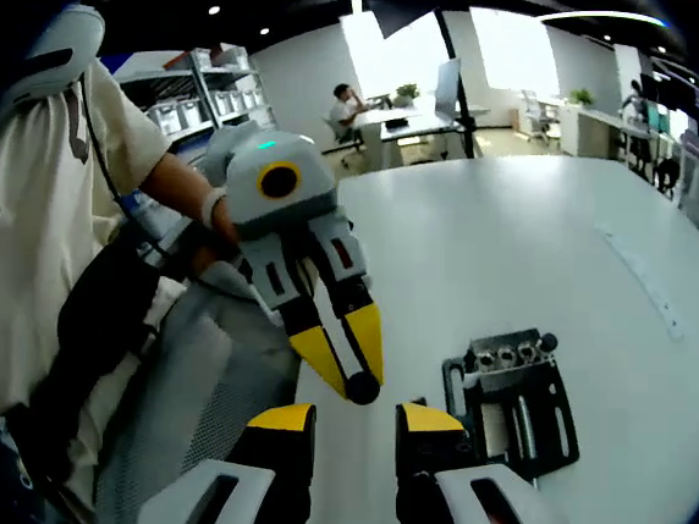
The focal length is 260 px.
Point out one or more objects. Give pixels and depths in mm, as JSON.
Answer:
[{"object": "held stopper", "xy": [363, 390], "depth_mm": 128}, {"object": "vise", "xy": [512, 395], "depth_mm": 178}]

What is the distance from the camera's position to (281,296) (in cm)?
16.0

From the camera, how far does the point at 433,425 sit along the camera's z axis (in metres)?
0.08

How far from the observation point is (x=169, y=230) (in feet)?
3.95

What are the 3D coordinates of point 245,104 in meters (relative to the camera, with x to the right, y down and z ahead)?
(-1.279, -1.997, 2.609)

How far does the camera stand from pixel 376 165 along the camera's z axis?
2743 mm

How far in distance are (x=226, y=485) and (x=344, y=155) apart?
4.78m

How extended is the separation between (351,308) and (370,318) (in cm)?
1.4

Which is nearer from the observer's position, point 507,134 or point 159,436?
point 159,436

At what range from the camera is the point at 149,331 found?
7.43 inches

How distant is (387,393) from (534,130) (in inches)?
186.17

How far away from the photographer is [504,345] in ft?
0.70

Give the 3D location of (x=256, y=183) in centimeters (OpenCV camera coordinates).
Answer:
(-5.8, -5.0, 15.0)

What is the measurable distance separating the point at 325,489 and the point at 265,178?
10.84 inches

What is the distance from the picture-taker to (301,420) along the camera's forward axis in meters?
0.08

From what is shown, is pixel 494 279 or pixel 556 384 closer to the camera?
pixel 556 384

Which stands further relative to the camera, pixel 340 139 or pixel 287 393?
pixel 340 139

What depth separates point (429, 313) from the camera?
322 millimetres
